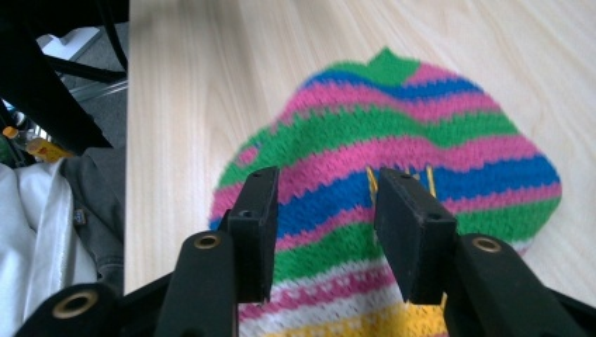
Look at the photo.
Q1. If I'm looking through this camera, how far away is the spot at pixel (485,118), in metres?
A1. 0.160 metres

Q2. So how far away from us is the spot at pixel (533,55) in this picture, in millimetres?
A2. 185 millimetres

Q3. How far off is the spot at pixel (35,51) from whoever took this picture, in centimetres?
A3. 35.7 centimetres

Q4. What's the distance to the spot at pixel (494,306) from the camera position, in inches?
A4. 1.9 inches

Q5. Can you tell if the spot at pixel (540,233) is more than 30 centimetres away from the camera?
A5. no

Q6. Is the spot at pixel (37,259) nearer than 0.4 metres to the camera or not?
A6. yes

